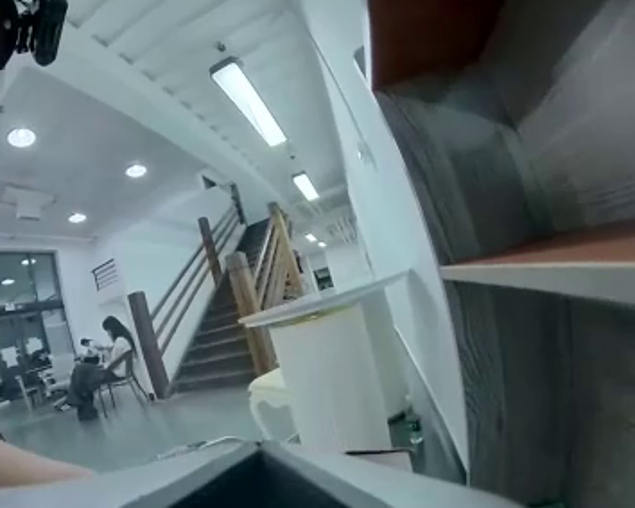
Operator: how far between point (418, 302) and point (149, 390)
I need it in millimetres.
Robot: 2848 millimetres
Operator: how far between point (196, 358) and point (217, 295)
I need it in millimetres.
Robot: 1212 millimetres
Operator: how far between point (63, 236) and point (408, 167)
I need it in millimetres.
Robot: 9339 millimetres
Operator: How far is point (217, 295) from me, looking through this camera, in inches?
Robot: 153 inches
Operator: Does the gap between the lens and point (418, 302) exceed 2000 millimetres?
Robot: no
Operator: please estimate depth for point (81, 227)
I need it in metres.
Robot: 6.21 metres
